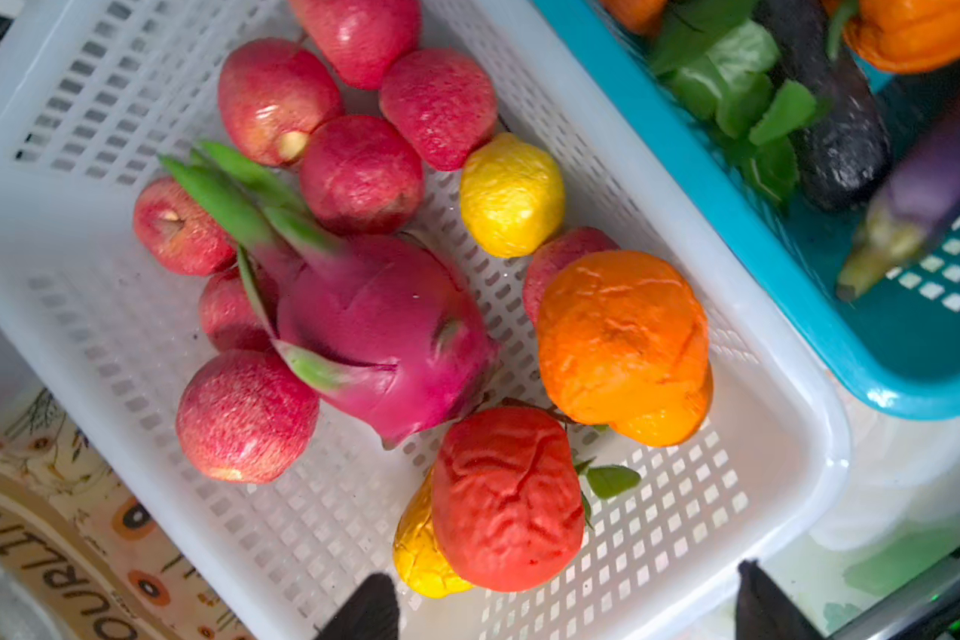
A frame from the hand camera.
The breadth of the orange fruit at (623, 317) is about 6.2 cm.
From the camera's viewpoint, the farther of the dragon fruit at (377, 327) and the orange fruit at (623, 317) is the dragon fruit.
